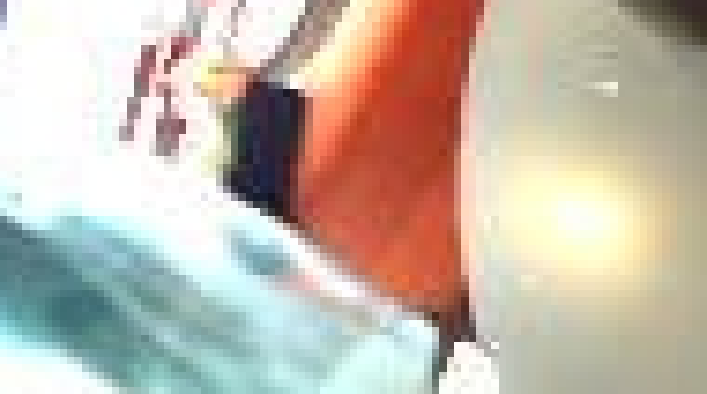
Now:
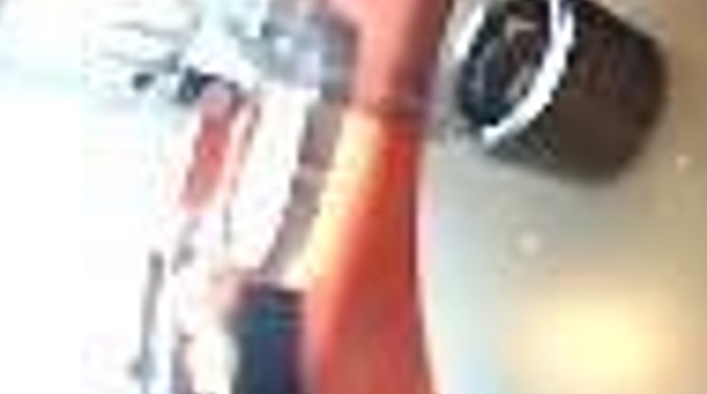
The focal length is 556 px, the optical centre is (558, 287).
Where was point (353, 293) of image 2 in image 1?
[362, 113]
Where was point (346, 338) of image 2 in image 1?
[346, 156]
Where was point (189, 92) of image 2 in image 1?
out of view
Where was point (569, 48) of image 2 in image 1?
out of view
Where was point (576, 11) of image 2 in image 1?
out of view
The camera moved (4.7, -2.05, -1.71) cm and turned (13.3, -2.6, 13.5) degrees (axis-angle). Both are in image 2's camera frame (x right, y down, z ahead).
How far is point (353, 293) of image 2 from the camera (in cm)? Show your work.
Same point in image 1: (362, 113)
Lens distortion: too large to triangulate
Depth ≈ 98.9 cm
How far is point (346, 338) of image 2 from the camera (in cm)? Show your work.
Same point in image 1: (346, 156)
Lens distortion: too large to triangulate
Depth ≈ 101.0 cm
